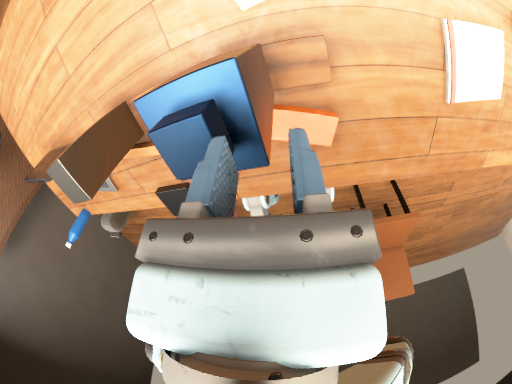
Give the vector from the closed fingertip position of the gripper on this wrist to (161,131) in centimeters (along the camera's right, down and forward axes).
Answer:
(-7.1, -1.7, -0.7)

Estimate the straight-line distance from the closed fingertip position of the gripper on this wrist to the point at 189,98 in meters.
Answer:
0.072

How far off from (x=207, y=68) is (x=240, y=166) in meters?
0.092

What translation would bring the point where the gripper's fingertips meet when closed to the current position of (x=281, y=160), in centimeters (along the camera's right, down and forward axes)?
(5.8, -5.1, 33.5)

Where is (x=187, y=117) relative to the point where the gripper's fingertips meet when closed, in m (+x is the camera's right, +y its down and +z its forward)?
(-0.048, -0.023, -0.014)

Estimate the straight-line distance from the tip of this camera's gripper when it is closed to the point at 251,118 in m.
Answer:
0.034

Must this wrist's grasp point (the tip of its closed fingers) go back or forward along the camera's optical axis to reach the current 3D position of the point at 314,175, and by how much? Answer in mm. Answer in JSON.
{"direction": "back", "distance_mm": 44}

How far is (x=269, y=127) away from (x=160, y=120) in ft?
0.376

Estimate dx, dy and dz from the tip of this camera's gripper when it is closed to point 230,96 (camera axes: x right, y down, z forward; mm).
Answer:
(-22, -45, 1)

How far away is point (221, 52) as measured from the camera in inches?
11.40

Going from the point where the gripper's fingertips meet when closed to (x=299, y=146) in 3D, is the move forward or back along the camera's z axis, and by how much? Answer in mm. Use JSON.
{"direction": "back", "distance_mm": 31}

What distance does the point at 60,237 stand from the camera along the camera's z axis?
5.355ft

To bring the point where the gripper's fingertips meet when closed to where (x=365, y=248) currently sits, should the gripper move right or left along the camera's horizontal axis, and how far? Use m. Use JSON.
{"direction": "right", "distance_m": 0.033}

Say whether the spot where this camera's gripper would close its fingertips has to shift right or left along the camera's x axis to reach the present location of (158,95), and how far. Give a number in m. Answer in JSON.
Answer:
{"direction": "left", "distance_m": 0.083}

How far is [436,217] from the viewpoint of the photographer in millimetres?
1682

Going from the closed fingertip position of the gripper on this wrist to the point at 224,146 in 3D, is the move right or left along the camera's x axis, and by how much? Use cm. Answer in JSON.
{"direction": "left", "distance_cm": 2.2}

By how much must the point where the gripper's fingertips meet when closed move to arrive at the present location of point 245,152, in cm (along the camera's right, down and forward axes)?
(-1.3, -0.9, 3.8)

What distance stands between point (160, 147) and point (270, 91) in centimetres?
20.4

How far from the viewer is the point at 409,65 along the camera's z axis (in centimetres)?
24.1

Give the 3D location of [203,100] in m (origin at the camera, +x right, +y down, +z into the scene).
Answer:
(-0.040, -0.070, 0.133)
